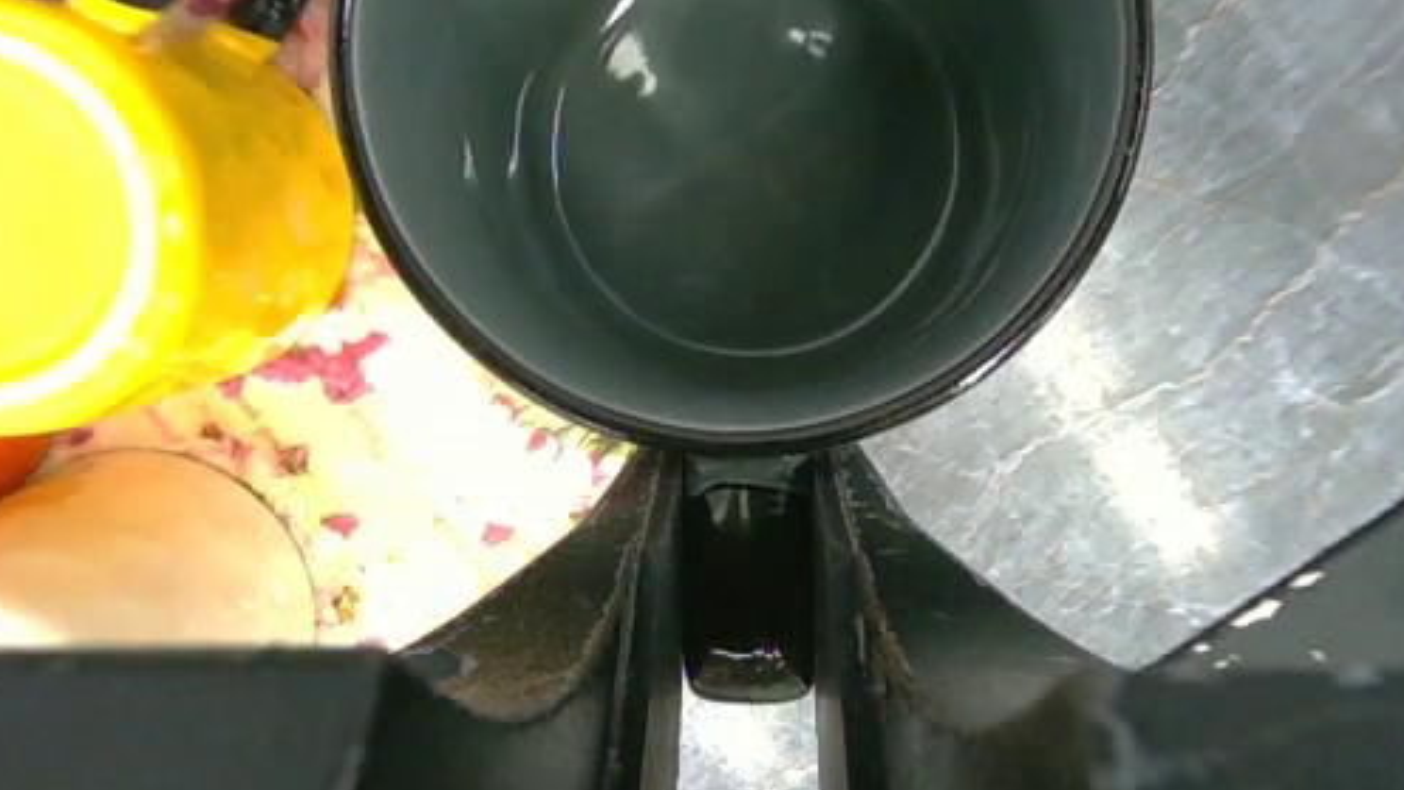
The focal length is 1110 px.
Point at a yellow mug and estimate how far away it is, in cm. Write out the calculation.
Pixel: (100, 202)
Edges: (59, 5), (114, 409)
Apparent size = √((114 − 59)² + (409 − 5)²) = 408 px
True size ≈ 7.5 cm
Depth = focal length × true size ÷ apparent size = 1110 × 7.5 ÷ 408 = 20.4 cm
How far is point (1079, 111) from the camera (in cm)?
12.6
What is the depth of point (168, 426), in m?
0.29
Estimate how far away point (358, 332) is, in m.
0.29
